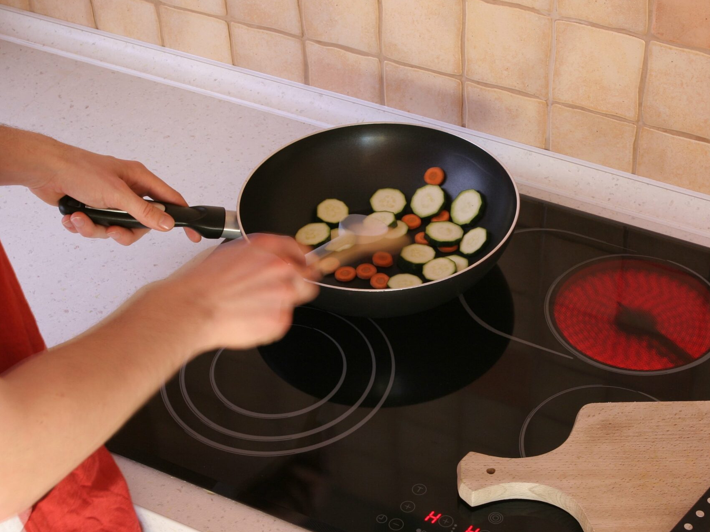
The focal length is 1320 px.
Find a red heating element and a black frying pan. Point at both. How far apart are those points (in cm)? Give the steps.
Red heating element: at (637, 314), depth ≈ 132.8 cm
Black frying pan: at (355, 184), depth ≈ 146.0 cm
Offset across the image ≈ 32.8 cm
Depth offset = 146.0 - 132.8 = 13.2 cm
Total distance = sqrt(offset across the image^2 + depth offset^2) = sqrt(32.8^2 + 13.2^2) = 35.4 cm
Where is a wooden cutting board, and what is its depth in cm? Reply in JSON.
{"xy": [683, 462], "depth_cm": 114.6}
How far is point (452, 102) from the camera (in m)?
1.518
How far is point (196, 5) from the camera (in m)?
1.598
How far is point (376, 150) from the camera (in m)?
1.462
